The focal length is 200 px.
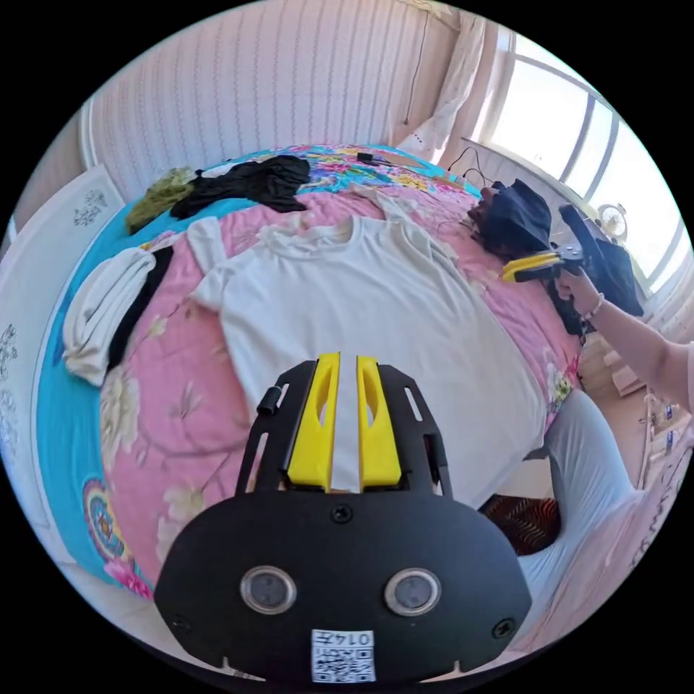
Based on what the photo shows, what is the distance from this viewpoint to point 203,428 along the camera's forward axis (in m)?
0.234

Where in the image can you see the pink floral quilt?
(166, 405)

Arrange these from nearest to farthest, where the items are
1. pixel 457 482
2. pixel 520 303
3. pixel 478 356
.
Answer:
pixel 457 482 → pixel 478 356 → pixel 520 303

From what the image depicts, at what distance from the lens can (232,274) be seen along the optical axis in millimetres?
340

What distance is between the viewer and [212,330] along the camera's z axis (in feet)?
1.010

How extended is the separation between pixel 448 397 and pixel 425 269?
29.3 cm

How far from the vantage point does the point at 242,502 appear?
0.150 feet

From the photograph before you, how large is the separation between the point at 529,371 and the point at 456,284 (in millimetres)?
258

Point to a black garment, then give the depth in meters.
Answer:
[253, 181], 0.616 meters

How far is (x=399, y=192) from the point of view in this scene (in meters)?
0.664

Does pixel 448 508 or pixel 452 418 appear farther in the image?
pixel 452 418

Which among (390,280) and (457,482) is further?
(390,280)

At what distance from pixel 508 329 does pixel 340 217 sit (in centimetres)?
52.6

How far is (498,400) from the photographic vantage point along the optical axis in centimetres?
30.5

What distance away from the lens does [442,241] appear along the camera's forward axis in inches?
20.61

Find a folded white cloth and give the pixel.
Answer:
(108, 303)

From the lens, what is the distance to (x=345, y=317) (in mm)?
342

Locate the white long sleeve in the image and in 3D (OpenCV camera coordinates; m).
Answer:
(361, 303), at (0.020, -0.091, 0.360)

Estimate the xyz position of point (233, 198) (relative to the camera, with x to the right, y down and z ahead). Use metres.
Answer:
(-0.443, -0.595, 0.566)

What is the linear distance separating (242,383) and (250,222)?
49.1 centimetres

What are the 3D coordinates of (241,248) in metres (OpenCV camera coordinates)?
(-0.263, -0.257, 0.414)
